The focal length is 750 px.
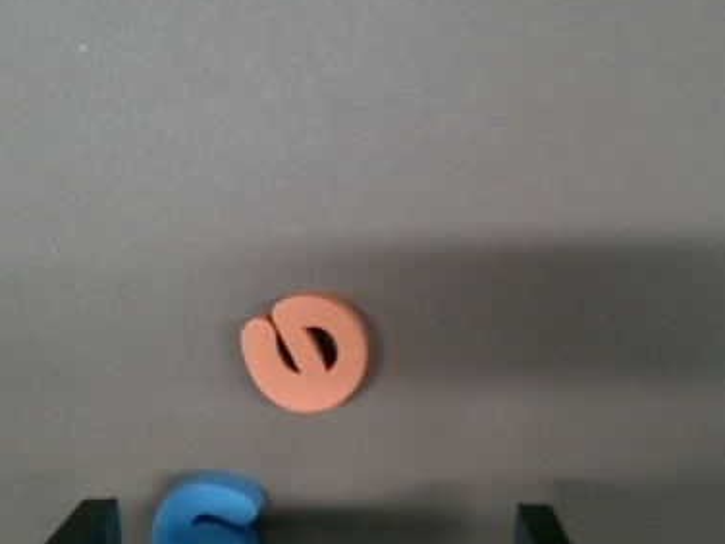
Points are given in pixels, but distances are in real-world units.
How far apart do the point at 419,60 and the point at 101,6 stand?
7.0cm

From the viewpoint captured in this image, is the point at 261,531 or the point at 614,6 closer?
the point at 614,6

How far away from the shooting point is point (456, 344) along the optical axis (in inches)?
6.44

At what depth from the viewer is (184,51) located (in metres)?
0.160

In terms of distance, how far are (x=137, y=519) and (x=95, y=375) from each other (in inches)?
1.40

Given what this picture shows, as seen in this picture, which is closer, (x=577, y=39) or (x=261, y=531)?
(x=577, y=39)

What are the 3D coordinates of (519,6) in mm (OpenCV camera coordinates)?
(33, -55, 153)

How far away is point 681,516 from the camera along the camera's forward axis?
0.540 feet

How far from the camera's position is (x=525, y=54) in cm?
15.4

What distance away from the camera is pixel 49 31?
162mm

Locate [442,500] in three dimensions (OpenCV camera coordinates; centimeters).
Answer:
(1.8, 5.1, 16.9)

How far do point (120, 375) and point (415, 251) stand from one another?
73mm

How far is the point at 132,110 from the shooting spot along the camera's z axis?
0.163 m

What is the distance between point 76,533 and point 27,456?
4.7 centimetres

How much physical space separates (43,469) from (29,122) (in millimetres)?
80

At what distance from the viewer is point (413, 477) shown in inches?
6.64

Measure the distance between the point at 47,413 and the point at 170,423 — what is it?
0.096ft

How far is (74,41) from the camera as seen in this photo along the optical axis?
16.2cm

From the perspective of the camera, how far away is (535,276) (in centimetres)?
16.0

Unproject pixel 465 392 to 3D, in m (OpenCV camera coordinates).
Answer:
(0.023, 0.026, 0.165)
